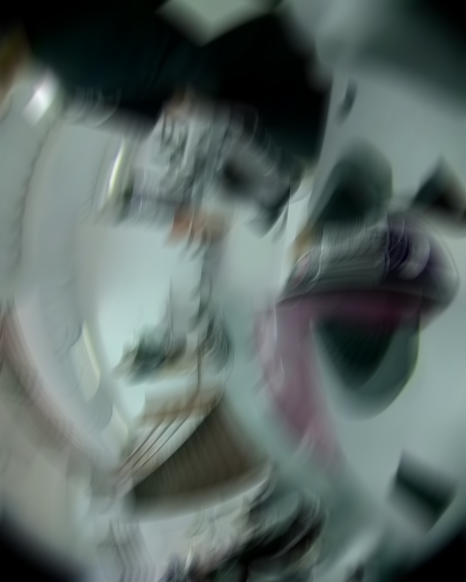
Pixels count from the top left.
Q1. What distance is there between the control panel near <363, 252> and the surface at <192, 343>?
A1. 3.02 metres

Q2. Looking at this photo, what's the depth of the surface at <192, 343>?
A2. 2.78 metres

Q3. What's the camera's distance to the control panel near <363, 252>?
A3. 0.13 metres

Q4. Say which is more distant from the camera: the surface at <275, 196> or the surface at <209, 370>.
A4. The surface at <209, 370>

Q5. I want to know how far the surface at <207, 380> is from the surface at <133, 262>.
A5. 2.70 metres

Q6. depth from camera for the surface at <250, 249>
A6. 2.00 metres

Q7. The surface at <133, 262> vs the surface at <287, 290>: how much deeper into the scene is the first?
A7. 2.13 metres

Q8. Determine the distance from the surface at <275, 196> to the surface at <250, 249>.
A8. 1.93 metres

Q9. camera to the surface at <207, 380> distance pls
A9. 2.78 metres

